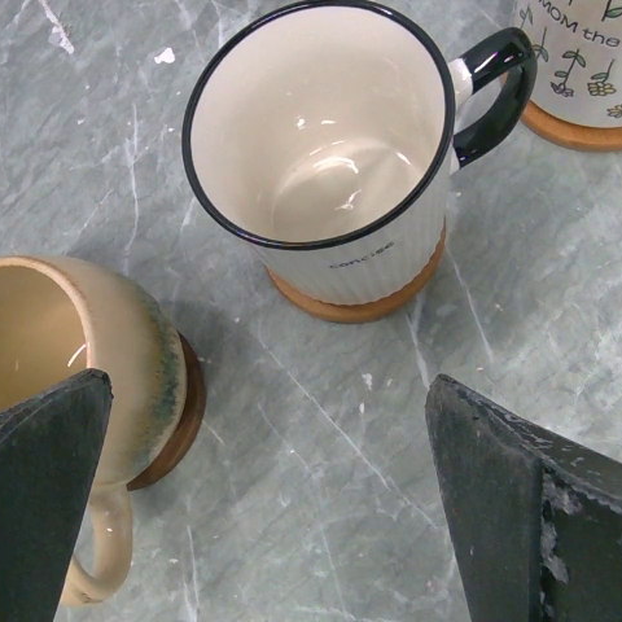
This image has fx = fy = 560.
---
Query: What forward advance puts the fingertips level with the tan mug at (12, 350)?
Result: Around 0.063 metres to go.
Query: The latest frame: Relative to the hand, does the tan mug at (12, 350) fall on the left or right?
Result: Going by the photo, left.
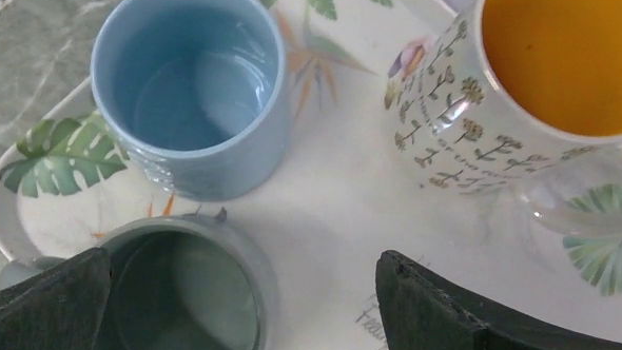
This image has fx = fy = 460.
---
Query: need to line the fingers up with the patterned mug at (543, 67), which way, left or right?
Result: right
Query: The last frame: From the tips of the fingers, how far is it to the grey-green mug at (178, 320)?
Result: Around 0.138 metres, I'd say.
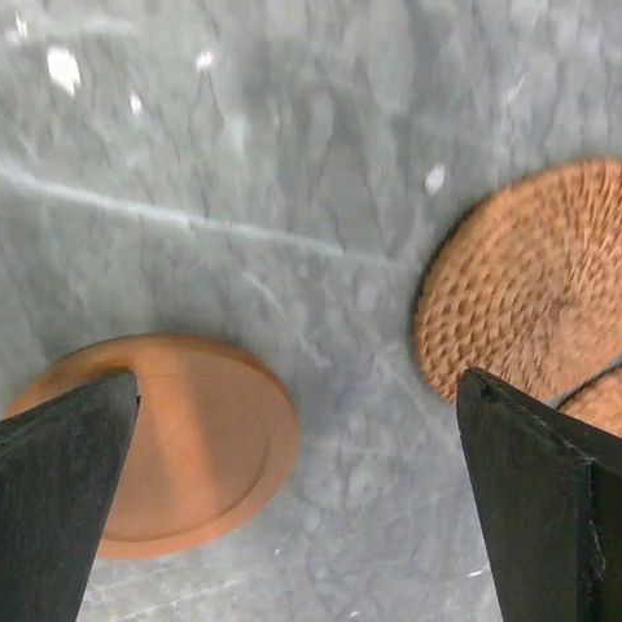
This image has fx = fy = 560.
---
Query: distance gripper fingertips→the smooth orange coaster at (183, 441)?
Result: About 0.040 metres straight-line.
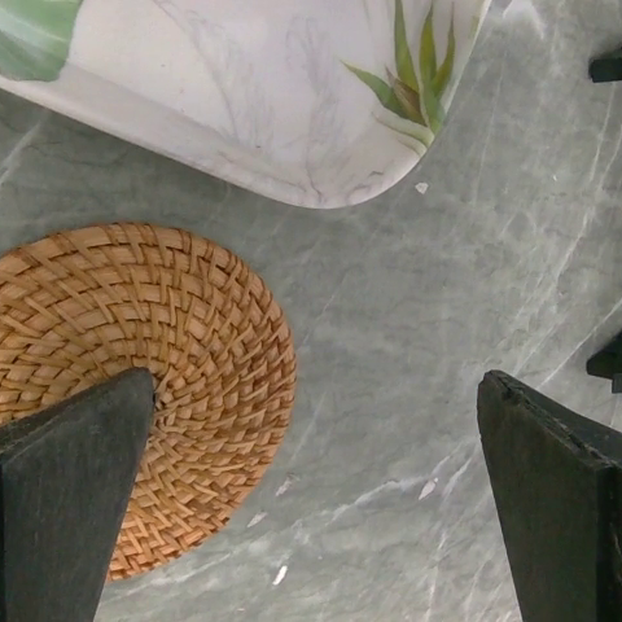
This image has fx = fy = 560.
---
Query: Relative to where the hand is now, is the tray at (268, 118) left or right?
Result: Going by the photo, left.
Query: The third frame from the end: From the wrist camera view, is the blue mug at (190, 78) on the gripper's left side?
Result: yes
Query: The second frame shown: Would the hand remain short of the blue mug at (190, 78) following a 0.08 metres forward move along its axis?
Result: yes
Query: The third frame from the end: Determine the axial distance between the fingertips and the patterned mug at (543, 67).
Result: Around 0.127 metres forward.
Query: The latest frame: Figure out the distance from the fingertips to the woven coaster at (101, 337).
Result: I'd put it at 0.056 metres.
